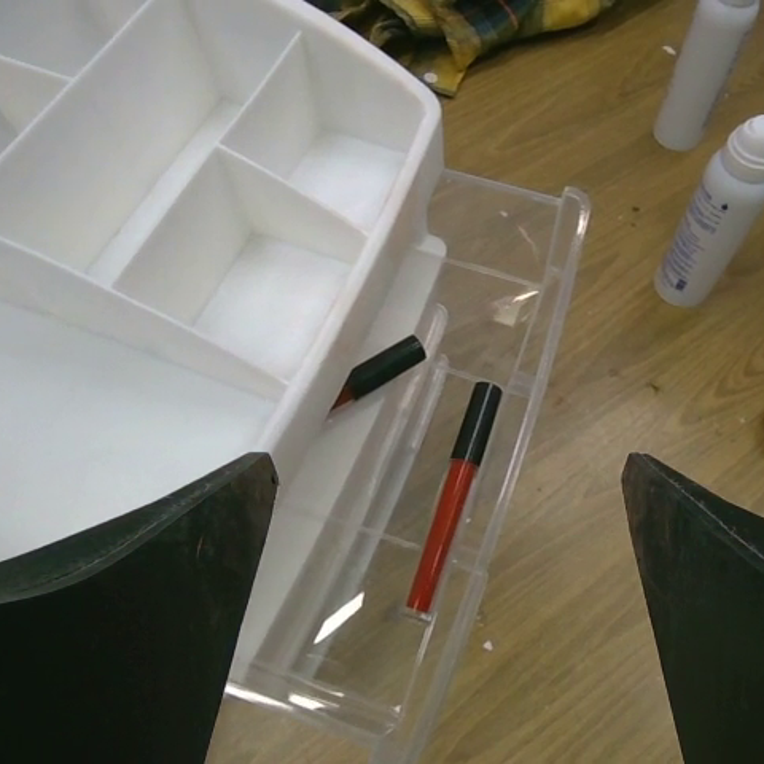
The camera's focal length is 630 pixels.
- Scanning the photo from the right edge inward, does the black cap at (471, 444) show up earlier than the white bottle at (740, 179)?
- no
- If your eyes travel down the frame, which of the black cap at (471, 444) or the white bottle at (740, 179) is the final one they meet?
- the black cap
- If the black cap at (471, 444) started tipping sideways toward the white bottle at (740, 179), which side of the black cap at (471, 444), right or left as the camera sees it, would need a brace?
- right
